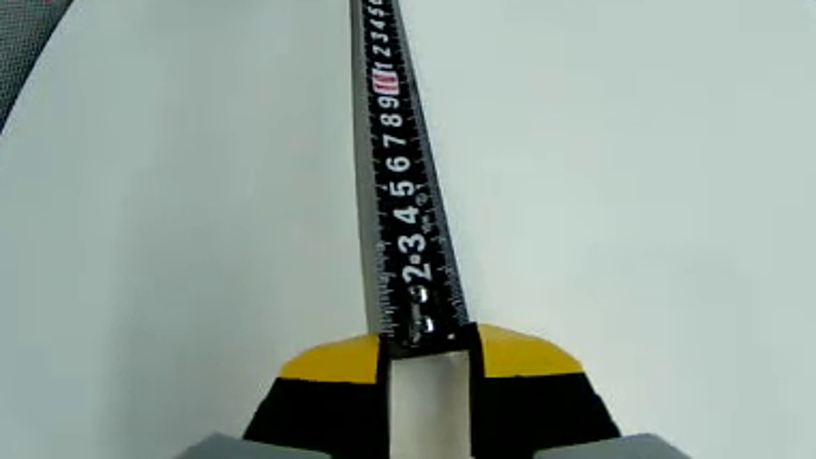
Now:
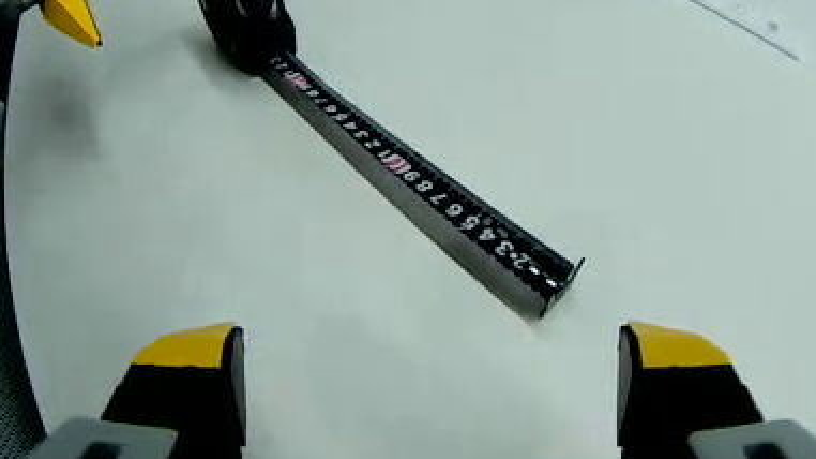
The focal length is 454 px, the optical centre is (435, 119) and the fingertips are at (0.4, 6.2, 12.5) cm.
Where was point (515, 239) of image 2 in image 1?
[432, 241]
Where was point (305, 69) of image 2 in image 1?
out of view
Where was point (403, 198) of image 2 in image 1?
[360, 122]
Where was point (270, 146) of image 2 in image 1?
[305, 17]
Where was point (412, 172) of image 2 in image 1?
[392, 99]
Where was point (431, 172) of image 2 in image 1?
[412, 109]
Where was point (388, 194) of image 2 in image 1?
[355, 111]
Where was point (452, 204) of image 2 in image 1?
[401, 157]
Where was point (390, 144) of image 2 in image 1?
[399, 61]
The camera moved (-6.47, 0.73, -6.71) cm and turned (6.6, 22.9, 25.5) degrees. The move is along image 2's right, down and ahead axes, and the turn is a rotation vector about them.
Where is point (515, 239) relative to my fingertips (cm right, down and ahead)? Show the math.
Match in image 1: (432, 241)
Lens distortion: small
With the camera's turn undone = (432, 241) rotated by (-6.6, -22.9, -25.5) degrees = (316, 338)
Disparity in x = 316 − 515 = -199 px
Pixels from centre = 316 − 435 = -119 px
Depth = (focal length × move right − pixels from centre × move ahead) ÷ disparity = (454 × (-6.47) − (-119) × (-6.71)) ÷ (-199) = (-2937.38 − 798.49) ÷ (-199) = -3735.87 ÷ (-199) = 18.8 cm
Right of the camera ≈ 3.4 cm
Down from the camera ≈ 5.1 cm
From the fingertips = (right, down, depth) − fingertips = (3.4, 5.1, 18.8) − (0.4, 6.2, 12.5) = (3.0, -1.1, 6.3) cm
If I closed now, would that point be between the fingertips? no
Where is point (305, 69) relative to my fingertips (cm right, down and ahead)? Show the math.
Match in image 1: out of view, so can't triangulate
Depth by eye ≈ 27.9 cm
Right of the camera ≈ -8.3 cm
Down from the camera ≈ -3.2 cm
From the fingertips = (right, down, depth) − fingertips = (-8.3, -3.2, 27.9) − (0.4, 6.2, 12.5) = (-8.7, -9.4, 15.4) cm
If I closed now, would that point be between the fingertips? no
